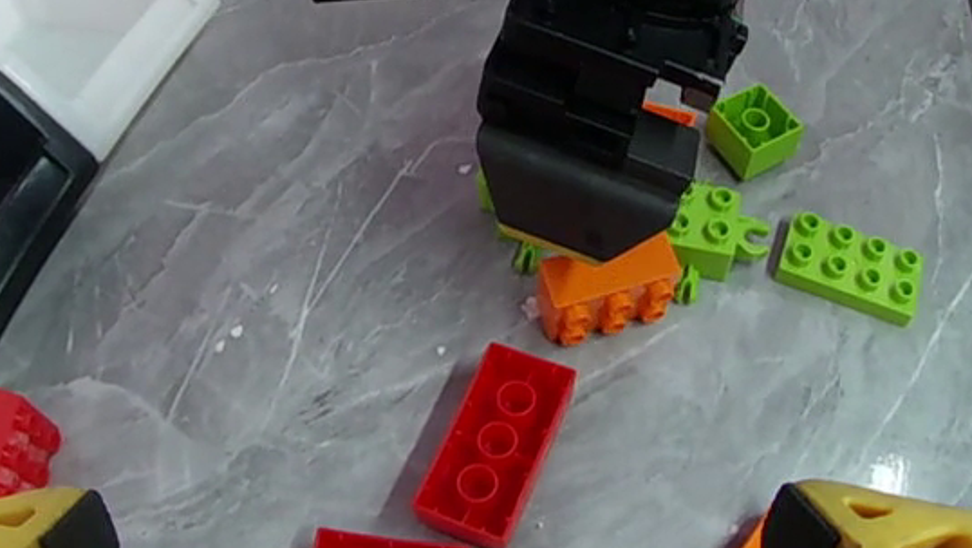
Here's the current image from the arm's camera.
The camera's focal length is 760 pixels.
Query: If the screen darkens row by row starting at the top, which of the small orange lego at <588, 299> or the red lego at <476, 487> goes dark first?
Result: the small orange lego
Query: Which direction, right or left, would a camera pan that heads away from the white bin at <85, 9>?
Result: right
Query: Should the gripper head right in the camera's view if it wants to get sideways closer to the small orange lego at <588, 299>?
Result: yes
